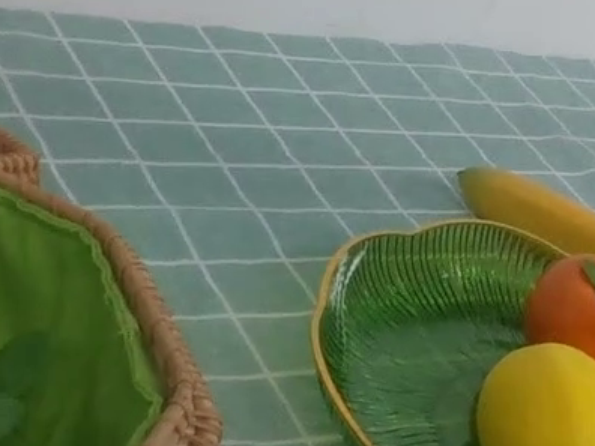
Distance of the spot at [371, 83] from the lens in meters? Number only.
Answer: 0.945
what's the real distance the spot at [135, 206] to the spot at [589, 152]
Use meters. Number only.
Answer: 0.396
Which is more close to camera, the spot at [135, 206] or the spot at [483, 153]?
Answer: spot at [135, 206]
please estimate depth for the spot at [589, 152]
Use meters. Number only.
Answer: 0.975
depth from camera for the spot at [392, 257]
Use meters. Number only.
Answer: 0.675
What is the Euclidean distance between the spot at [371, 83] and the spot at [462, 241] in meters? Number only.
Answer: 0.273
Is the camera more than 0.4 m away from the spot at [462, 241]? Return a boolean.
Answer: True
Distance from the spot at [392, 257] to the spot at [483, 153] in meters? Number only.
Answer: 0.257
